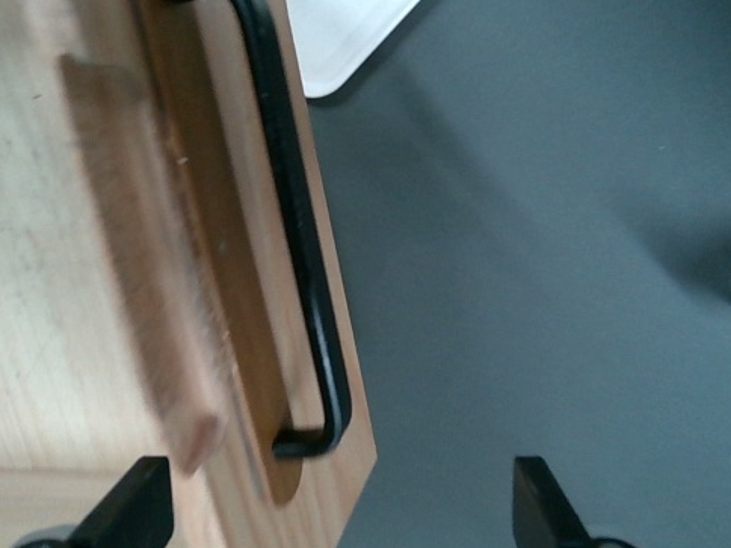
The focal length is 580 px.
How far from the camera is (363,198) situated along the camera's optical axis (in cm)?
44.6

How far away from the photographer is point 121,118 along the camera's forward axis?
6.25 inches

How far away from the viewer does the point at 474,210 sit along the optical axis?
42.1cm

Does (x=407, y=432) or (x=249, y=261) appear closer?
(x=249, y=261)

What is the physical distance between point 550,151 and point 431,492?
30.9 cm

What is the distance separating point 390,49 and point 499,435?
0.311 m

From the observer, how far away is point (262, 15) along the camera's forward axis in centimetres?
16.1

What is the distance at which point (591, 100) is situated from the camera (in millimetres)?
374

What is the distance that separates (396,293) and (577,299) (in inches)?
5.36

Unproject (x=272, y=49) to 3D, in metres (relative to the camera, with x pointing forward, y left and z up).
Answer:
(0.162, 0.026, 0.063)

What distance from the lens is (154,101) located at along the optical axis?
0.163 m

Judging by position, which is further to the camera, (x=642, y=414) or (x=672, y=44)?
(x=642, y=414)

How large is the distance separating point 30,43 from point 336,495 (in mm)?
241

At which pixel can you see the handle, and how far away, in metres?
(287, 184), 0.168 metres

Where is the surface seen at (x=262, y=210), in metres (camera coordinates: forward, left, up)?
(0.207, 0.037, 0.023)

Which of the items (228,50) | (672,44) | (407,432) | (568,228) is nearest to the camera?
(228,50)

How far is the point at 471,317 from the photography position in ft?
1.471

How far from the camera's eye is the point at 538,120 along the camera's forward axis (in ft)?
1.273
